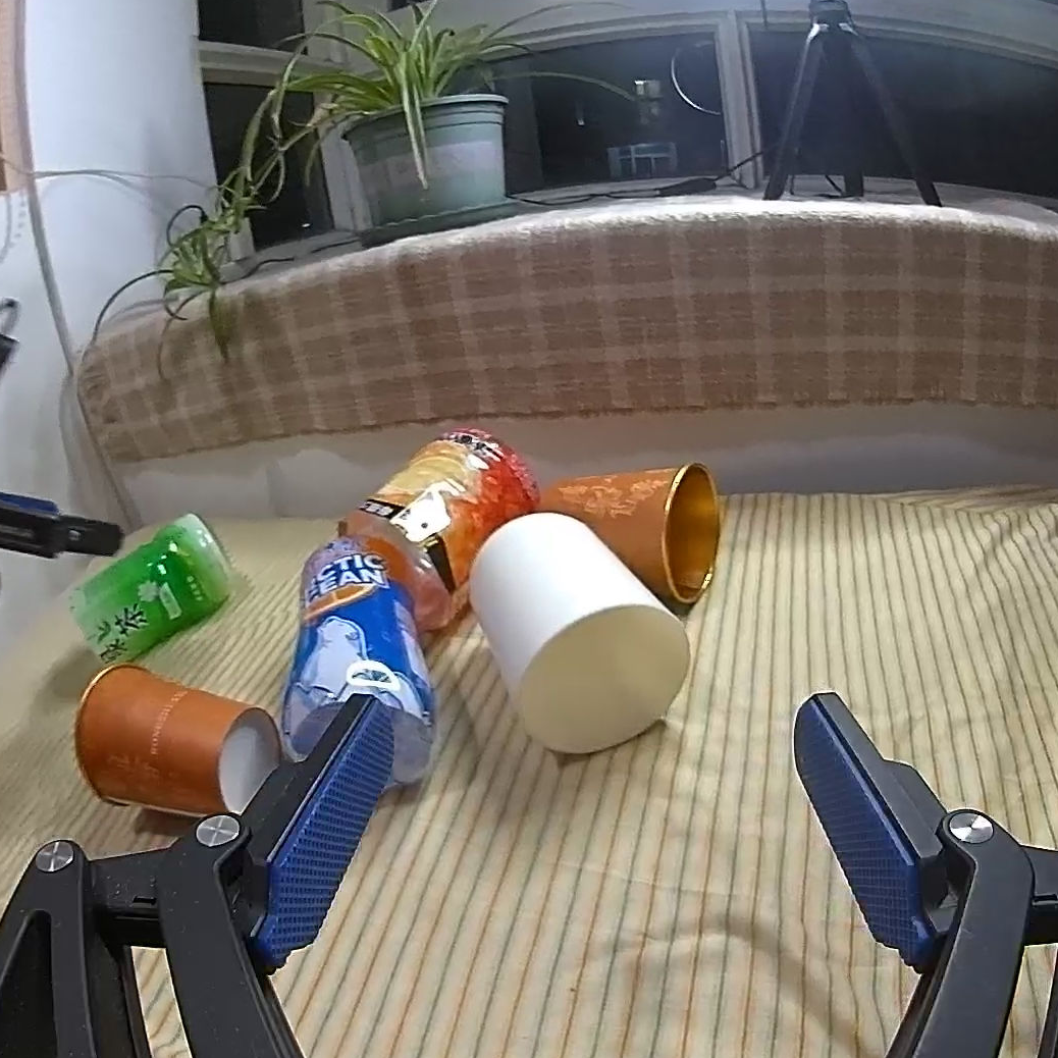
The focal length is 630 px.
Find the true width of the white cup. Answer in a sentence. My estimate is 6.6 cm.
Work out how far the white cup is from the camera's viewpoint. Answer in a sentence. I'd estimate 22.9 cm.
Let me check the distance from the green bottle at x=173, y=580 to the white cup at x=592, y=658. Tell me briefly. Approximately 29.5 cm.
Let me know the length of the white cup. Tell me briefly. Roughly 10.9 cm.
